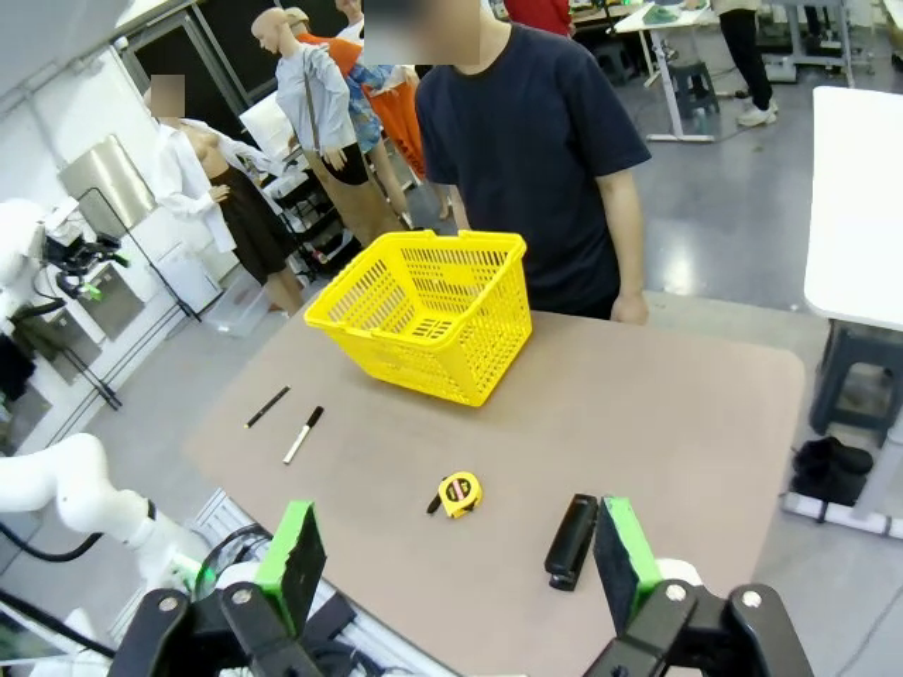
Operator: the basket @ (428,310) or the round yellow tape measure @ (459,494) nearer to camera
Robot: The round yellow tape measure.
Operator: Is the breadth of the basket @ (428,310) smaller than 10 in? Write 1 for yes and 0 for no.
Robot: 0
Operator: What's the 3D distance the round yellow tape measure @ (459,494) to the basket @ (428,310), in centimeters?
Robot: Approximately 46.1 cm.
